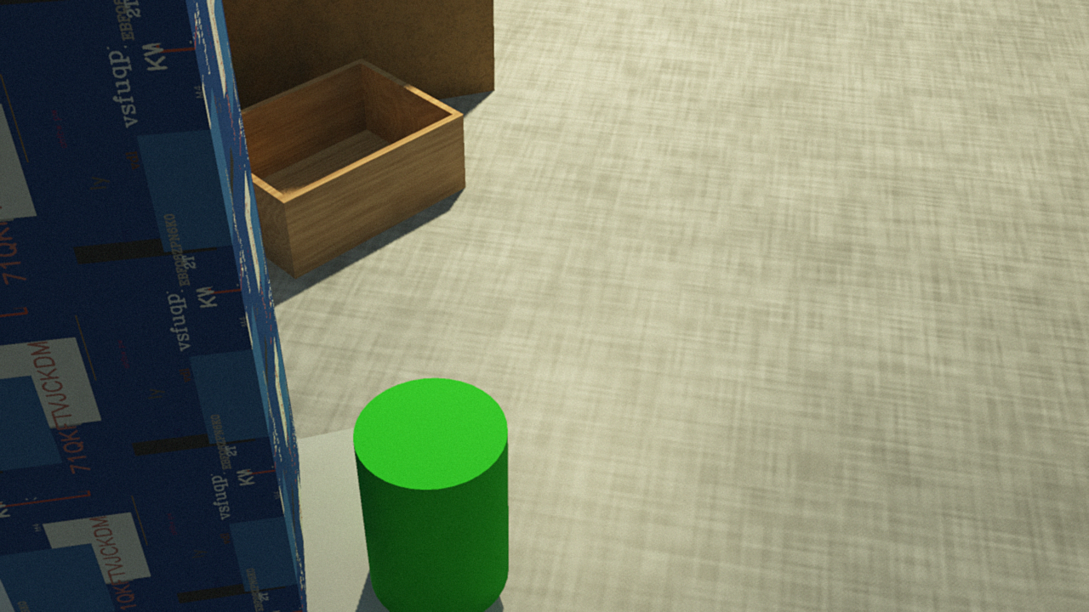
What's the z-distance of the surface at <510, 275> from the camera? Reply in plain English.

Estimated at 23.0 in.

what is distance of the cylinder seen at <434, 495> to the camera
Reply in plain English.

That's 11.2 in.

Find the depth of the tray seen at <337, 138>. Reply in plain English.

About 26.2 in from the camera.

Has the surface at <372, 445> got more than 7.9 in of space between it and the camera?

Yep.

